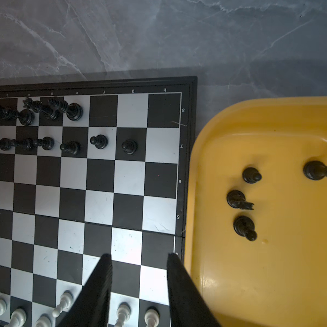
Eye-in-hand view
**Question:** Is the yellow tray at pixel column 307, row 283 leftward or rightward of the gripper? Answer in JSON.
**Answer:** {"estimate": "right"}

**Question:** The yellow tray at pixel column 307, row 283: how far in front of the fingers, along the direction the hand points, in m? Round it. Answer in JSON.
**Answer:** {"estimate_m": 0.05}

